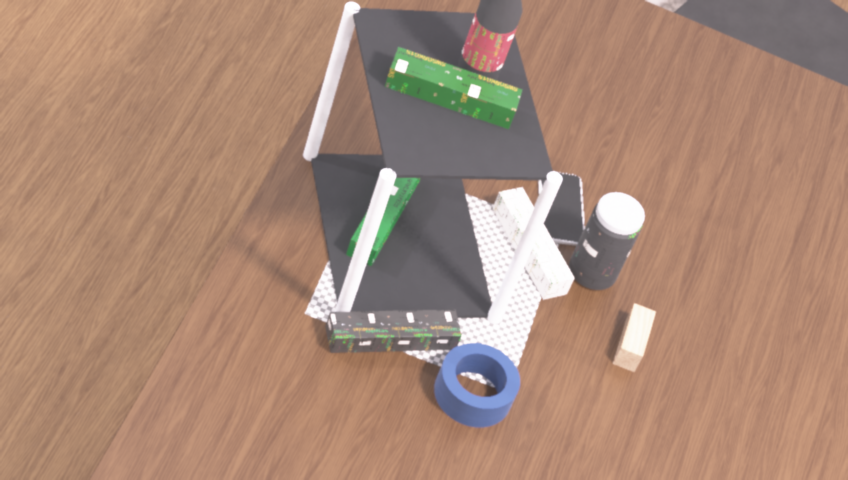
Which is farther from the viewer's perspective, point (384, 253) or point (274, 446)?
point (384, 253)

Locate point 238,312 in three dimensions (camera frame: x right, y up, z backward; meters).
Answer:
(-0.268, -0.105, -2.884)

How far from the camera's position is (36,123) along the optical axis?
4.02 m

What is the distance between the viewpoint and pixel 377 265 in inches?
117.80

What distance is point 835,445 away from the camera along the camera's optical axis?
2.99 metres

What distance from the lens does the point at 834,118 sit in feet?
11.31

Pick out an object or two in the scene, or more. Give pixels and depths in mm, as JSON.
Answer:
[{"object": "phone", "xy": [566, 211], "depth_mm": 3150}]

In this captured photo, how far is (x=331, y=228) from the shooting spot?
3017mm

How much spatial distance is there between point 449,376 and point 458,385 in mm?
19

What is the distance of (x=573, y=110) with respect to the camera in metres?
3.31

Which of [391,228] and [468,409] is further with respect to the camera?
[391,228]

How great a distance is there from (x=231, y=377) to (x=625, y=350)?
0.59 metres

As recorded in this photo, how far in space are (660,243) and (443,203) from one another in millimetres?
356

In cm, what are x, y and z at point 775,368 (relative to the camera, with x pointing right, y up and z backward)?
(53.8, -19.7, -305.6)

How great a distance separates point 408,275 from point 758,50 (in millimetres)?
891

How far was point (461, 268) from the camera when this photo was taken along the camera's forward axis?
302.7 centimetres

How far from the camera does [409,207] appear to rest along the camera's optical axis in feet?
10.11

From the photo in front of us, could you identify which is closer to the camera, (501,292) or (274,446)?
(274,446)
